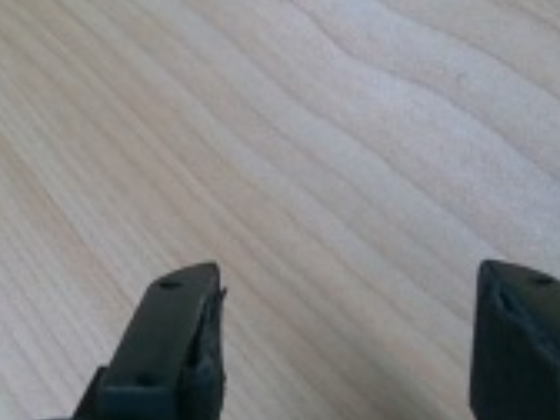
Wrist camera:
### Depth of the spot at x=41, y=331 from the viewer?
14.7 cm

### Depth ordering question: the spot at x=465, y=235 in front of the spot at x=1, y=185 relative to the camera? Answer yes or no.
yes

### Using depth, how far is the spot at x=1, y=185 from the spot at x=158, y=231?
3.9 cm

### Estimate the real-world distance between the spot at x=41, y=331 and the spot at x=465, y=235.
8.7 cm

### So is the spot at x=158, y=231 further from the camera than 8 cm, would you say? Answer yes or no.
yes

